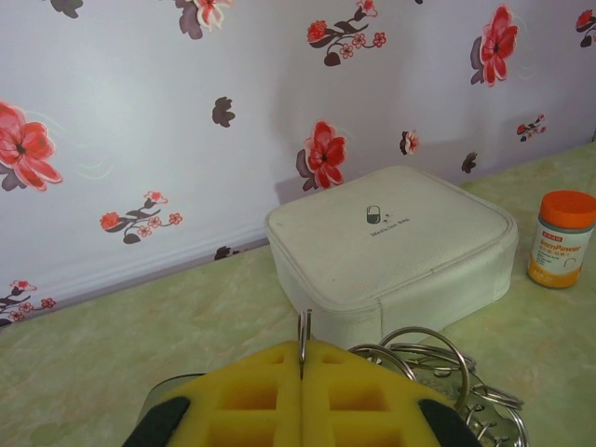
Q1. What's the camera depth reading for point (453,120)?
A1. 63.8cm

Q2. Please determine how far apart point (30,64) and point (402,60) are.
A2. 50.4cm

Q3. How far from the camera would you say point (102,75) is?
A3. 46.1cm

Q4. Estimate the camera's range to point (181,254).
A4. 60.8cm

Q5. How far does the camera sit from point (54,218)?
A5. 52.5cm

